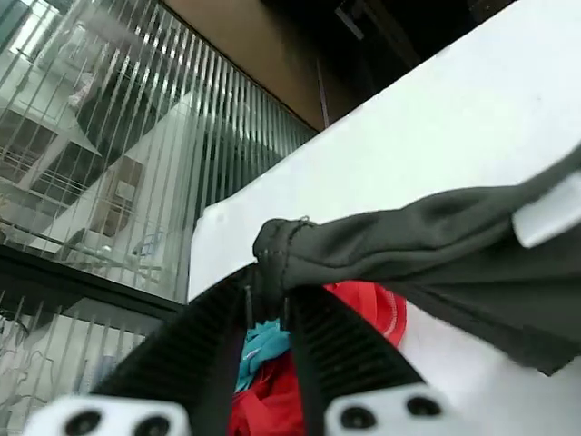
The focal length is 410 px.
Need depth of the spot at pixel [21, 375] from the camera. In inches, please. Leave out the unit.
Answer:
21
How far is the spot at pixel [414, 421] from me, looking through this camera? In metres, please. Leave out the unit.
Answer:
0.07
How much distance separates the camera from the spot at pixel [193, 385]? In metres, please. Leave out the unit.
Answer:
0.08
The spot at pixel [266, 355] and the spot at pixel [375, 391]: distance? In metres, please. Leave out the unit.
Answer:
0.32
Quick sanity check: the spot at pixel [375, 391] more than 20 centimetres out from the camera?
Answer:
No.
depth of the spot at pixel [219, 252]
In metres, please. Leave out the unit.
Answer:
0.66
